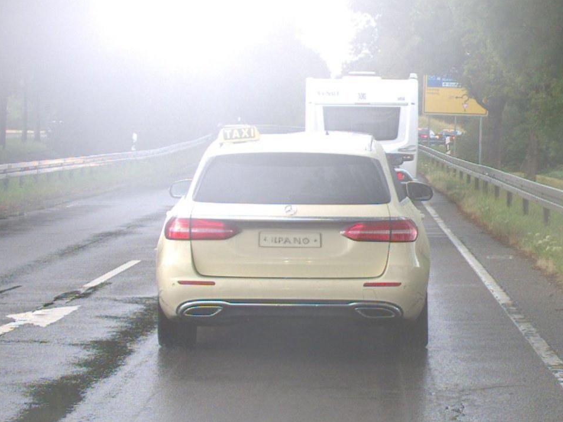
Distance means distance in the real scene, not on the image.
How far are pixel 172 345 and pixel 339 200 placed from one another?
139cm

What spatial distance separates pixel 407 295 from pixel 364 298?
273 millimetres

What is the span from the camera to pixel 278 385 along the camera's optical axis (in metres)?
12.5

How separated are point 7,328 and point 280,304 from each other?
3390 mm

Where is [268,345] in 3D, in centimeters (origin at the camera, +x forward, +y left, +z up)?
(1279, 8, -84)

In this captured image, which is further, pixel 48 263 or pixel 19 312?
pixel 48 263

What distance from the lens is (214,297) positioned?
41.9ft

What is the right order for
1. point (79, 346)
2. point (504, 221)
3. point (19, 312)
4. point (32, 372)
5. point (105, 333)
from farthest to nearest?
point (504, 221) > point (19, 312) > point (105, 333) > point (79, 346) > point (32, 372)

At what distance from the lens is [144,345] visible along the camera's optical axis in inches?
503

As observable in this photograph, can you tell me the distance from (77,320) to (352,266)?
12.5ft

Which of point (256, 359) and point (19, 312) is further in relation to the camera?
point (19, 312)

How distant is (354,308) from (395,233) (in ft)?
1.79

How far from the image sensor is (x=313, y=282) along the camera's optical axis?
42.1ft

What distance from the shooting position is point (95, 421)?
423 inches

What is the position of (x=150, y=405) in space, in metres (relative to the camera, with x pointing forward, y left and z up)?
(11.01, 0.70, -1.04)

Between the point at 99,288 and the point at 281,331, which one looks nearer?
the point at 281,331

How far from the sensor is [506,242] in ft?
88.9

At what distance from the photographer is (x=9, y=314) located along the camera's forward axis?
16.6 meters

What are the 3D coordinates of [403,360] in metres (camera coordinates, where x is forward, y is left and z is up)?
(12.89, -0.78, -0.94)

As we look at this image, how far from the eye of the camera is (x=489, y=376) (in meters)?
12.8

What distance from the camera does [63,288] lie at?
1933 centimetres

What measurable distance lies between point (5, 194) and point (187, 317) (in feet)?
84.6

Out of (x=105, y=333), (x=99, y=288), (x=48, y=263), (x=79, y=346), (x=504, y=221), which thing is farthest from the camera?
(x=504, y=221)
